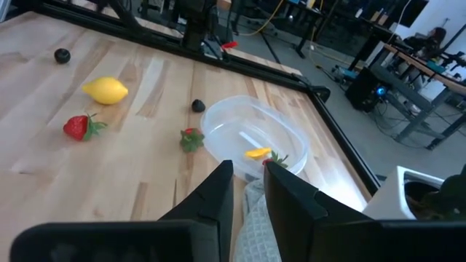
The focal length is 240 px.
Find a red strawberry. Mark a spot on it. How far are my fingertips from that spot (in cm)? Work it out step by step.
Where the fingertips would meet: at (256, 170), depth ~ 10.9 cm
Red strawberry: at (80, 127), depth ~ 29.4 cm
Ahead = object depth - fingertip depth = 29.4 - 10.9 = 18.5 cm
Right of the fingertips ~ -20.0 cm
Down from the fingertips ~ -2.2 cm
Total distance = sqrt(ahead**2 + right**2 + down**2) = sqrt(18.5**2 + (-20.0)**2 + (-2.2)**2) = 27.3 cm
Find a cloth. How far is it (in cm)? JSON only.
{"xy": [256, 247], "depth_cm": 22.7}
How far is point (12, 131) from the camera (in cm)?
28.1
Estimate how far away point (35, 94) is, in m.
0.337
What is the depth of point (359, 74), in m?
3.442
